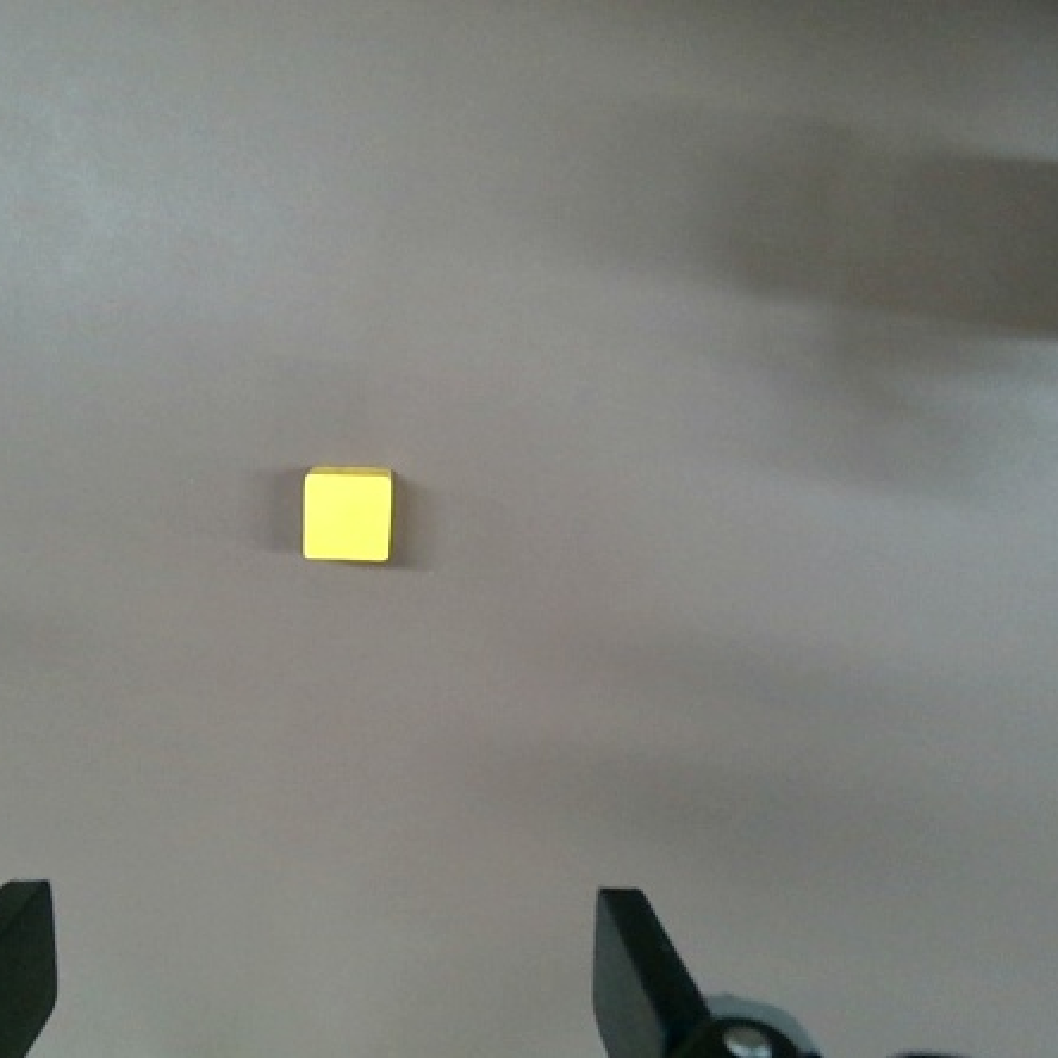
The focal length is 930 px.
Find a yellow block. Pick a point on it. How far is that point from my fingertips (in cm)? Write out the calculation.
Where the fingertips would meet: at (333, 911), depth ≈ 16.4 cm
Yellow block: at (349, 501), depth ≈ 52.8 cm
Ahead = object depth − fingertip depth = 52.8 − 16.4 = 36.4 cm
Right of the fingertips ≈ -1.5 cm
Down from the fingertips ≈ -10.2 cm
Distance = √(ahead² + right² + down²) = √(36.4² + (-1.5)² + (-10.2)²) = 37.8 cm
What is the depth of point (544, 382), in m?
0.56
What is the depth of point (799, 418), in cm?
55.7
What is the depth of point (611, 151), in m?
0.53
